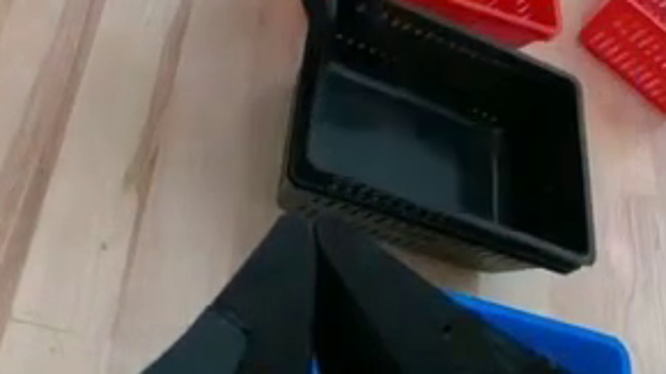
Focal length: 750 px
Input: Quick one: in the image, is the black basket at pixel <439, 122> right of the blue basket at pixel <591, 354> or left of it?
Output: left
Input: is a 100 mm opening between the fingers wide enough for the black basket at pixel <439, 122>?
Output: no
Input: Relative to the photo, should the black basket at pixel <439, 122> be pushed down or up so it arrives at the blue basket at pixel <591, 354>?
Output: down
